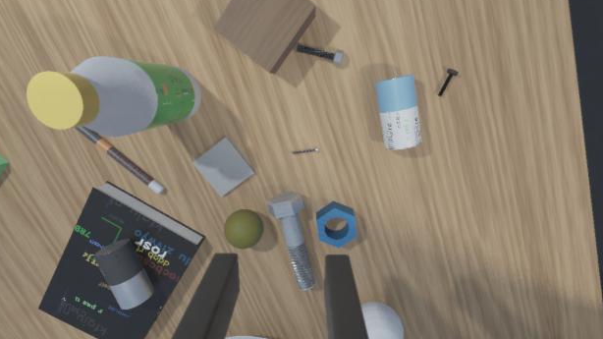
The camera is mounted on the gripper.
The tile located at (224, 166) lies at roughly 307 mm from the camera.
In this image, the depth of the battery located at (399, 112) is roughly 257 mm.
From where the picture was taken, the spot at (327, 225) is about 324 mm away.
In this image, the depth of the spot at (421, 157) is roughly 300 mm.
